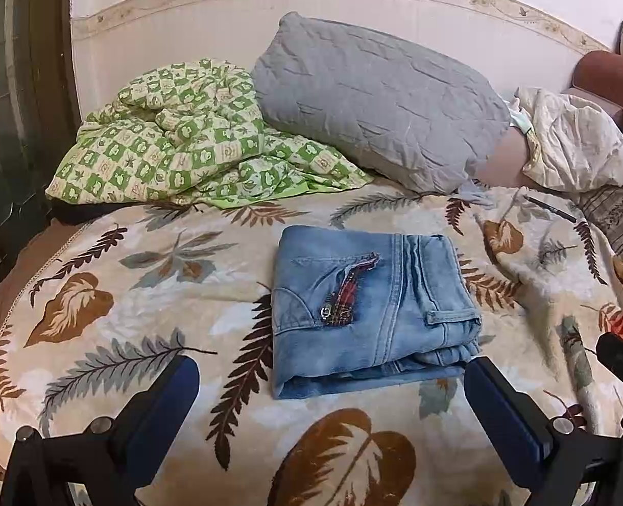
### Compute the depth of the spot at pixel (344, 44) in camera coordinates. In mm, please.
approx. 623 mm

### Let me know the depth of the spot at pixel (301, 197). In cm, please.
approx. 60 cm

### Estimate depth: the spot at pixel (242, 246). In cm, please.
approx. 47 cm

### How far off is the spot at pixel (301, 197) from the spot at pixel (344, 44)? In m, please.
approx. 0.40 m

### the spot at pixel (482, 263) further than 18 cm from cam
yes

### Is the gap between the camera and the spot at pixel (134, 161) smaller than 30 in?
yes

